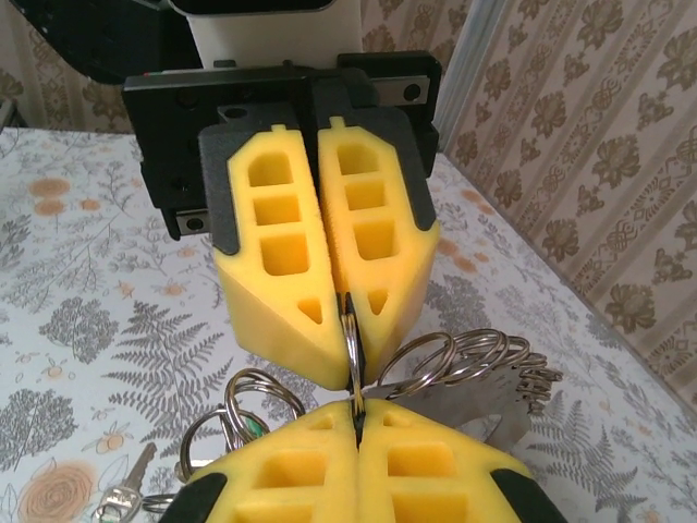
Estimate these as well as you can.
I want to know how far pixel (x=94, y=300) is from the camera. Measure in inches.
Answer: Around 15.4 in.
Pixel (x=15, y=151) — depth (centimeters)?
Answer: The depth is 52.4 cm.
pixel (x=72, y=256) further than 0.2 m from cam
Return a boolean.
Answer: True
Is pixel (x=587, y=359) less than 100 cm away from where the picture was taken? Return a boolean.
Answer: True
